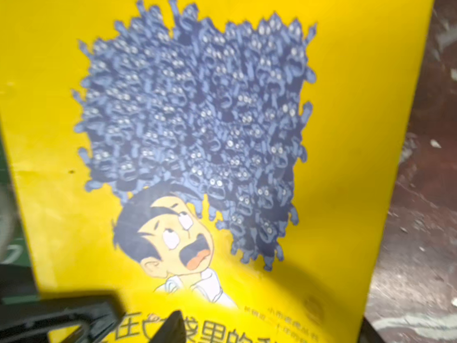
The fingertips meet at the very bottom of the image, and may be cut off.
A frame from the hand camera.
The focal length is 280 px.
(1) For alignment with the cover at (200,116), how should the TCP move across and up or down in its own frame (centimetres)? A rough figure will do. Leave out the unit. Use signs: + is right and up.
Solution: (-2, 6)
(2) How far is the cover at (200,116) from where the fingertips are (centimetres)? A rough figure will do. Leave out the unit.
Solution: 7
